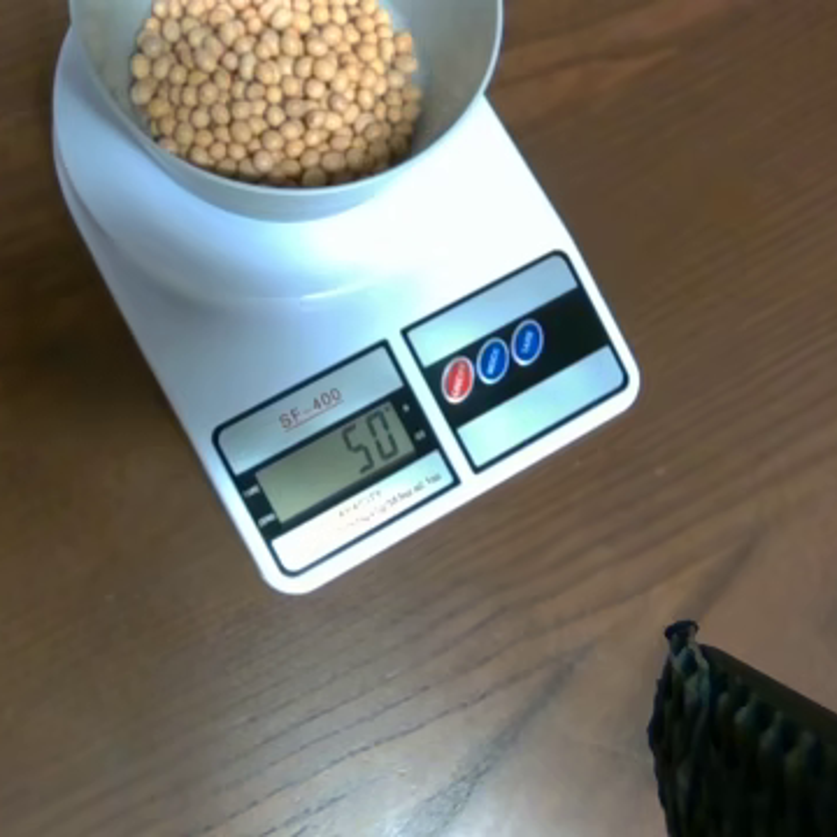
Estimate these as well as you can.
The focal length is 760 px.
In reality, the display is 1.9 centimetres wide.
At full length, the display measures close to 5.0 centimetres.
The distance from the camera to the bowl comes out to 22.1 centimetres.
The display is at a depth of 25.3 centimetres.
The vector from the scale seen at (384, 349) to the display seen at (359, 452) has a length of 3.6 centimetres.
